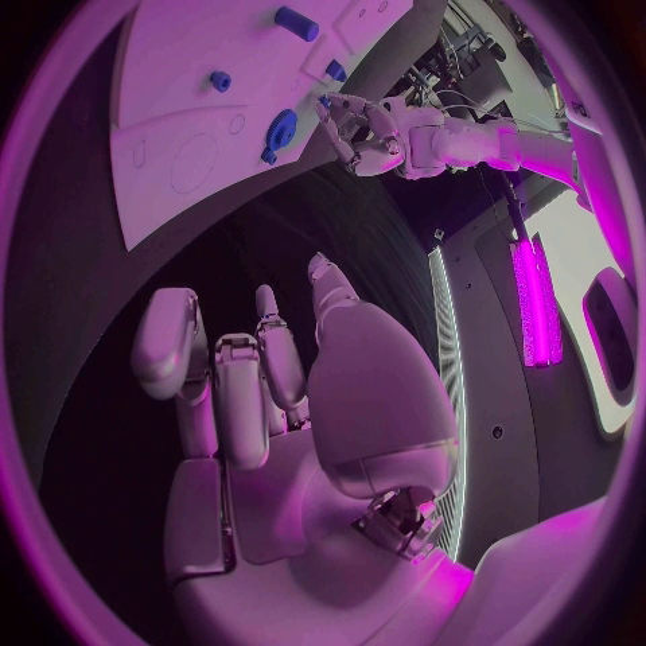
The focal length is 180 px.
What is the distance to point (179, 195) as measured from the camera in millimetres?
155

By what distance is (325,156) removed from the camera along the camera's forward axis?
60.4 cm

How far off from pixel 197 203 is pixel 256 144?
4.53 inches

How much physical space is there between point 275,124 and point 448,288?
2778 millimetres

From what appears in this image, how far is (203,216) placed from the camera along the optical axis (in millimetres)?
250

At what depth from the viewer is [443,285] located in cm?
229.3

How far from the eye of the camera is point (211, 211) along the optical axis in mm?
265

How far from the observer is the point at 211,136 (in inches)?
5.37

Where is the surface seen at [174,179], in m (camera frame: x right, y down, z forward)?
(-0.151, -0.120, 0.132)

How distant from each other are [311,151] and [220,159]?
0.390 m

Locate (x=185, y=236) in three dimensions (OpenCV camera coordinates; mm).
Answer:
(-211, -110, 231)

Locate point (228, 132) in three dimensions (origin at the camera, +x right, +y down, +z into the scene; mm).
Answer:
(-104, -177, 151)

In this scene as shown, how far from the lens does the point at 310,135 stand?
0.332 meters

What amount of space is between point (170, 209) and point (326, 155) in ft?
2.147

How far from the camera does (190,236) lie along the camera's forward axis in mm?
243

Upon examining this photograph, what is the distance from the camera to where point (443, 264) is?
2.455 metres
